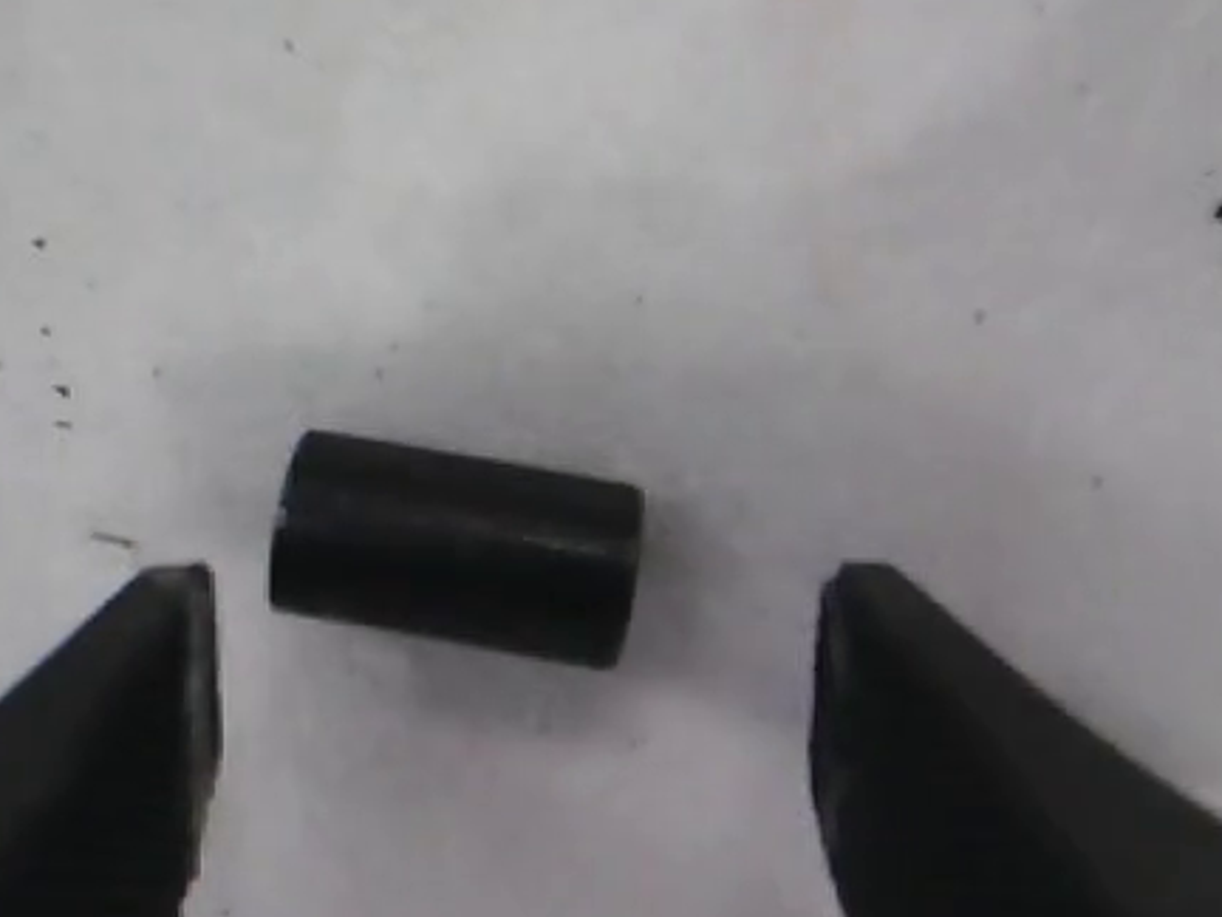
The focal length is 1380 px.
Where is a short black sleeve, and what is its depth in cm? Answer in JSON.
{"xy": [459, 550], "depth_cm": 13.3}
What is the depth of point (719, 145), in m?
0.135
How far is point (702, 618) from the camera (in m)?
0.145
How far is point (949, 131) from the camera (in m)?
0.134
